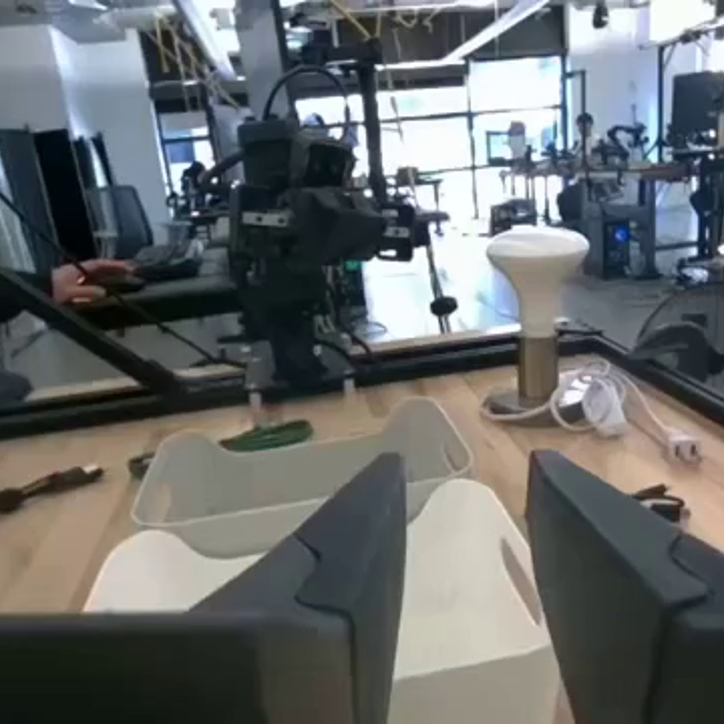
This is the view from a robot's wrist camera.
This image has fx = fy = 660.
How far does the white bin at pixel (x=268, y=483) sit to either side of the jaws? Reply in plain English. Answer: Measured left/right from the fingertips, the white bin at pixel (x=268, y=483) sits 11.5 centimetres to the left.
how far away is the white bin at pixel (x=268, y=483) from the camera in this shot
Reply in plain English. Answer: The white bin at pixel (x=268, y=483) sits 48.1 centimetres from the camera.
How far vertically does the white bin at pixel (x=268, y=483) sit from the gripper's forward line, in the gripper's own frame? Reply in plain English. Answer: The vertical component of the white bin at pixel (x=268, y=483)'s offset from the gripper axis, in the wrist image, is 19.5 centimetres down.
